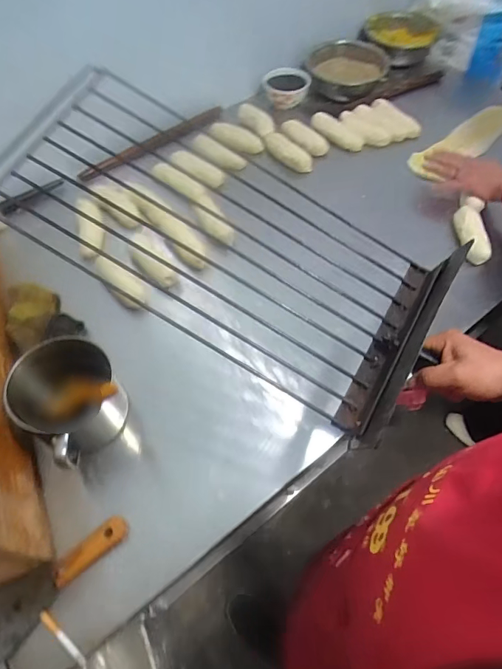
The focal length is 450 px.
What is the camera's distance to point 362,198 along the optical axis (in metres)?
1.008

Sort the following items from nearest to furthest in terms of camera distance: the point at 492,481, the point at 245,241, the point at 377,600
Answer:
1. the point at 492,481
2. the point at 377,600
3. the point at 245,241

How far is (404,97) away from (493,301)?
651mm

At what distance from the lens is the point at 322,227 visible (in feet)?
1.881

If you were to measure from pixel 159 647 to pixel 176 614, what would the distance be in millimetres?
83

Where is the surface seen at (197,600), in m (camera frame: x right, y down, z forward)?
(-0.148, 0.737, 1.238)

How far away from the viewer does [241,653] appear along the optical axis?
1.170 m

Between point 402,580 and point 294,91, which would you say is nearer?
point 402,580

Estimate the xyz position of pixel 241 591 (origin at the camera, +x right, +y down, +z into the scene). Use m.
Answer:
(-0.027, 0.699, 1.218)

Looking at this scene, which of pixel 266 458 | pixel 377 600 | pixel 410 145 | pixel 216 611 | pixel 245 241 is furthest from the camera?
pixel 216 611

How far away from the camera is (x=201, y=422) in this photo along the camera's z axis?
72.0 cm

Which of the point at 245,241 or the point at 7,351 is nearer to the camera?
the point at 245,241

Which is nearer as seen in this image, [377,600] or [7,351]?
[377,600]

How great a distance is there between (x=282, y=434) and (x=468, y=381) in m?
0.280

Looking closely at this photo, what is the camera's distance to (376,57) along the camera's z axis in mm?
1186

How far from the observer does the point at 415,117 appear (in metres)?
1.128

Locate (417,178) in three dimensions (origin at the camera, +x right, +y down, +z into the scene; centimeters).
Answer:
(38.2, -35.8, 102.4)

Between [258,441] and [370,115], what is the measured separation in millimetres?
874

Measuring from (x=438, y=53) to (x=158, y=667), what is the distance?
70.36 inches

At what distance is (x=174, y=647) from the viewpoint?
113.9 centimetres

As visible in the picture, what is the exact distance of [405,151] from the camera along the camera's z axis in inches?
42.10

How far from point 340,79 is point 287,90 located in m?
0.148

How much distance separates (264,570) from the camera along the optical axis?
1262 mm
